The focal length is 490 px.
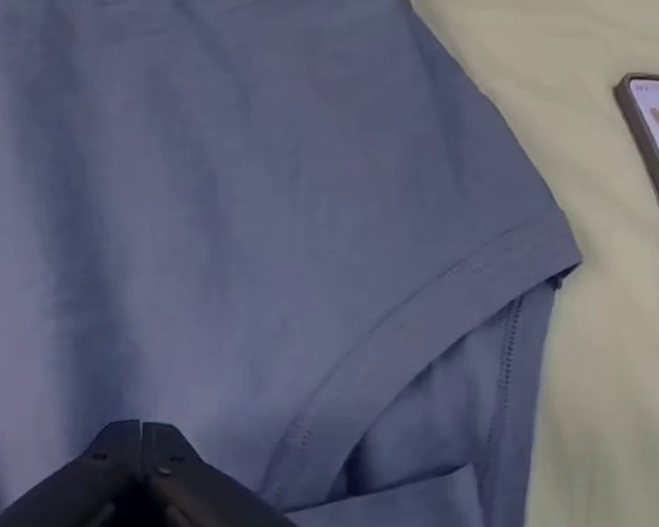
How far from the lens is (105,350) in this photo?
13.3cm

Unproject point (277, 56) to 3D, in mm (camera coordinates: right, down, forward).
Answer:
(-16, -79, 176)

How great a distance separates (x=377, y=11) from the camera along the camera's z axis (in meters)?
0.192

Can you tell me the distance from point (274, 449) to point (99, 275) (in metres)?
0.075

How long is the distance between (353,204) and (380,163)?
0.062 feet

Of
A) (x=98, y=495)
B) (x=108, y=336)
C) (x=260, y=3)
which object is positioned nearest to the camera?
(x=98, y=495)

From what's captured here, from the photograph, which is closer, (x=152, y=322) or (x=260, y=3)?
(x=152, y=322)

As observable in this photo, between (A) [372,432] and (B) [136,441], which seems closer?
(B) [136,441]

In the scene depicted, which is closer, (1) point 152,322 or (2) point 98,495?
(2) point 98,495

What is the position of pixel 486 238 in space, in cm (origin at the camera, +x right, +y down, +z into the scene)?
(5.4, -0.8, 16.6)

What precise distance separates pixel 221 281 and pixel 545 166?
0.130 m

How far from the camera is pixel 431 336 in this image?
5.87 inches

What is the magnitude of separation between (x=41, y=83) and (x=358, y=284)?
14.1 cm

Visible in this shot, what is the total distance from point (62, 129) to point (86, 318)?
0.240 ft

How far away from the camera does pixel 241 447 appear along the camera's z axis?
132 millimetres

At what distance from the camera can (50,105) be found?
15.5cm

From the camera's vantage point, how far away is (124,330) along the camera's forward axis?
13.5cm

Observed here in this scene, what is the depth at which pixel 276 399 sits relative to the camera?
0.138 metres

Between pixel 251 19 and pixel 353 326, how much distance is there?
126mm

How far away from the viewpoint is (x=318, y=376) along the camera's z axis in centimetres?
14.2

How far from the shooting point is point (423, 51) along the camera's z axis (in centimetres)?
18.7

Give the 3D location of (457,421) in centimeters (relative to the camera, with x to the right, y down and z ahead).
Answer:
(4.1, 4.7, 14.5)

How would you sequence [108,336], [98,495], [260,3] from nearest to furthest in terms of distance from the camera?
[98,495] → [108,336] → [260,3]
